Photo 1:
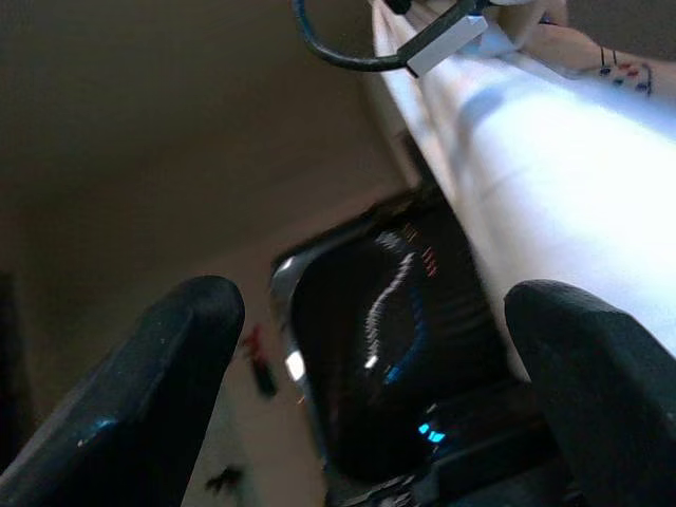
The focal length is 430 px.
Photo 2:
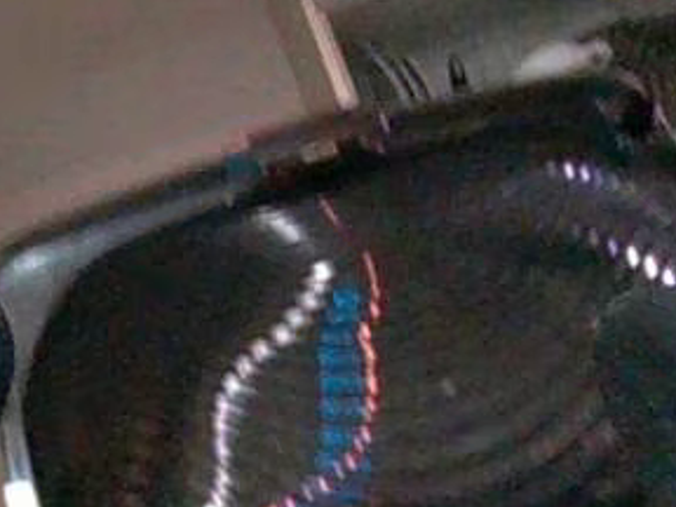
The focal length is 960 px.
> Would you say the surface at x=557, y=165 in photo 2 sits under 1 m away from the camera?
Yes.
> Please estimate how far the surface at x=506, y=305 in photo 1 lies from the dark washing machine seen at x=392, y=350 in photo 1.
The distance separating the surface at x=506, y=305 in photo 1 and the dark washing machine seen at x=392, y=350 in photo 1 is roughly 0.560 m.
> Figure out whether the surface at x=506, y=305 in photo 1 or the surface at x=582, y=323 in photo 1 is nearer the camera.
Of the surface at x=582, y=323 in photo 1 and the surface at x=506, y=305 in photo 1, the camera is closer to the surface at x=582, y=323 in photo 1.
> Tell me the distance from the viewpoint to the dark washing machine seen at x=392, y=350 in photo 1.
The camera is separated from the dark washing machine seen at x=392, y=350 in photo 1 by 0.648 m.
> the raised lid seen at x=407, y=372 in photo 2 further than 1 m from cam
No.
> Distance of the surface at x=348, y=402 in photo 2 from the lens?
The distance from the camera to the surface at x=348, y=402 in photo 2 is 0.616 m.
